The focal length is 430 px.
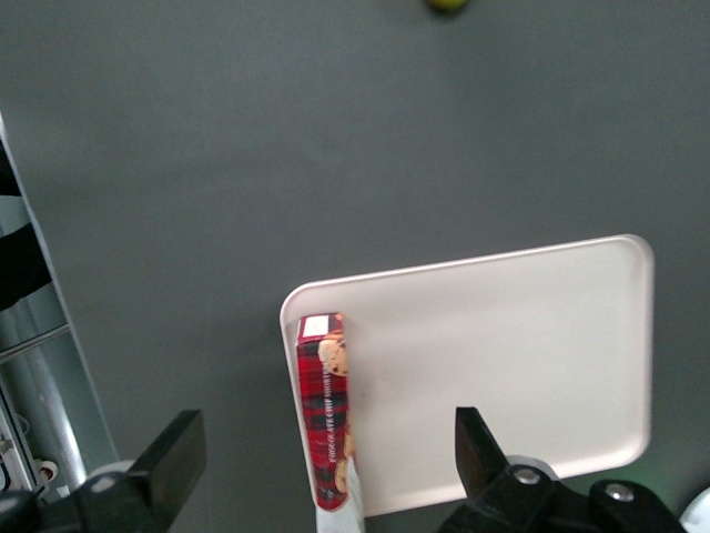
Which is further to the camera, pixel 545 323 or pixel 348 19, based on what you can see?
pixel 545 323

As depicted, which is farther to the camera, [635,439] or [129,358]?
[635,439]

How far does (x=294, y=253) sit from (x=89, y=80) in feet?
0.73

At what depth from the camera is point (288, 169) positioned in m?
0.39

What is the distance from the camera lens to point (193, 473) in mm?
139

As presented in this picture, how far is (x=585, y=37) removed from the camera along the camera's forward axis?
15.23 inches

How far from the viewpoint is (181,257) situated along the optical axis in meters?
0.39

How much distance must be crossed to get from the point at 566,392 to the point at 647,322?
0.368 ft

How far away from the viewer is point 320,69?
0.37 m

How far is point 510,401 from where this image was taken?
455mm

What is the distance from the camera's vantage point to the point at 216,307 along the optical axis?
1.325 ft

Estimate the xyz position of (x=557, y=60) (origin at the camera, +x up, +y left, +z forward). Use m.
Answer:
(0.193, -0.181, 0.389)

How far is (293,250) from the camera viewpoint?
40.0 centimetres

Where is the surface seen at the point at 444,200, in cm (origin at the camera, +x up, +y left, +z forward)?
(6.8, -8.1, 40.5)

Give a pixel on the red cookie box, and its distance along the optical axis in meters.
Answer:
(324,406), 0.348 meters

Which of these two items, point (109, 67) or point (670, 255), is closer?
point (109, 67)

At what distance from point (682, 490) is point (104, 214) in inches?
26.90

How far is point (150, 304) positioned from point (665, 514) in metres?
0.40
